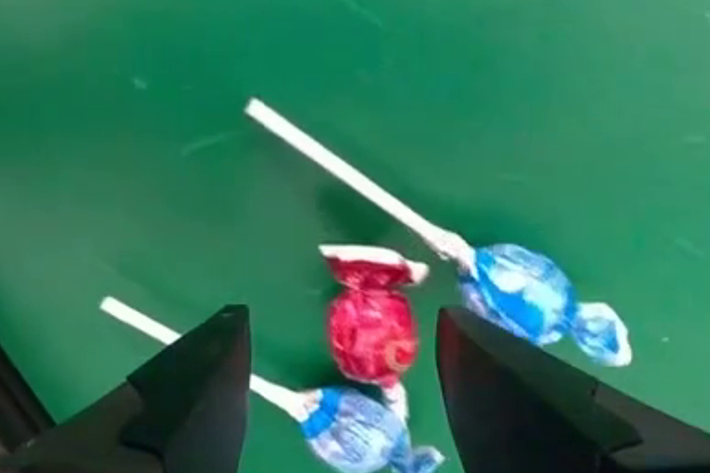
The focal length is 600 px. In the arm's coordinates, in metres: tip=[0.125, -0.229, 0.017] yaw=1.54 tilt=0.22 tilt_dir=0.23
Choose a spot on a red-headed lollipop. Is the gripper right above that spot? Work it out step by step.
Red-headed lollipop: at (369, 332)
Where the gripper would land: (339, 272)
Error right in the picture ≈ 0.006 m
Error up in the picture ≈ -0.011 m
Picture right, in the arm's axes = (cos(yaw), sin(yaw)) = (cos(1.54), sin(1.54)) = (0.031, 1.000)
Picture up, in the arm's axes = (-sin(yaw), cos(yaw)) = (-1.000, 0.031)
Move = error right × picture right + error up × picture up = 0.006 × (0.031, 1.000) + (-0.011) × (-1.000, 0.031) = (0.011, 0.006) m
Target = tip + move = (0.125, -0.229) + (0.011, 0.006) = (0.136, -0.223) m
Distance to move = √(0.011² + 0.006²) = 0.013 m
Lined up (within 0.02 m)? 0.013 < 0.02, so yes
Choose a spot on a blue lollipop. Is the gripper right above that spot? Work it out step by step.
Blue lollipop: at (521, 294)
Where the gripper would land: (339, 272)
Error right in the picture ≈ 0.035 m
Error up in the picture ≈ 0.002 m
Picture right, in the arm's axes = (cos(yaw), sin(yaw)) = (cos(1.54), sin(1.54)) = (0.031, 1.000)
Picture up, in the arm's axes = (-sin(yaw), cos(yaw)) = (-1.000, 0.031)
Move = error right × picture right + error up × picture up = 0.035 × (0.031, 1.000) + 0.002 × (-1.000, 0.031) = (-0.001, 0.035) m
Target = tip + move = (0.125, -0.229) + (-0.001, 0.035) = (0.124, -0.194) m
Distance to move = √((-0.001)² + 0.035²) = 0.035 m
Lined up (within 0.02 m)? 0.035 ≥ 0.02, so no
